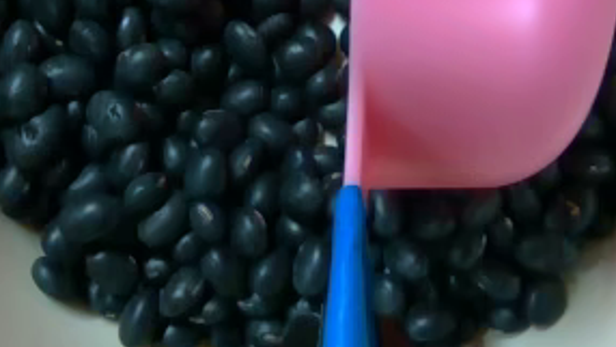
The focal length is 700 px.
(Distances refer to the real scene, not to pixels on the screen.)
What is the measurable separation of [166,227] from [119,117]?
0.026 metres

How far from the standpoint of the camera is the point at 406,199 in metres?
0.144

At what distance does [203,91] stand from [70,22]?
3.3 cm

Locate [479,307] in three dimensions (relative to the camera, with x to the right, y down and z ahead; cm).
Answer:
(3.7, 2.9, 15.3)

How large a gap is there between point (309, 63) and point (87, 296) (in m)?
0.070

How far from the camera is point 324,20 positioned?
0.516 ft

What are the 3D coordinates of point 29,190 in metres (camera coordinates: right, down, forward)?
(-0.060, 0.003, 0.157)

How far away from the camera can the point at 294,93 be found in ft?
0.509

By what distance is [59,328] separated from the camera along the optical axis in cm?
15.5

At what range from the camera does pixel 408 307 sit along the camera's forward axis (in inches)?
5.82

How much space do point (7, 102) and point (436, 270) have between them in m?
0.097

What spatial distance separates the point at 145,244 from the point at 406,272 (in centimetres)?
5.7

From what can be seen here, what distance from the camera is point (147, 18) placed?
156 mm

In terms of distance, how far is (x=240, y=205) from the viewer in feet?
0.509

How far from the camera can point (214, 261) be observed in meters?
0.151

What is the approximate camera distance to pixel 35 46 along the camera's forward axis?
15.4 centimetres

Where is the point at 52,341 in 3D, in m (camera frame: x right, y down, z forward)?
(-0.053, 0.034, 0.153)

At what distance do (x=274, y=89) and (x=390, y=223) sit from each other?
4.1 cm
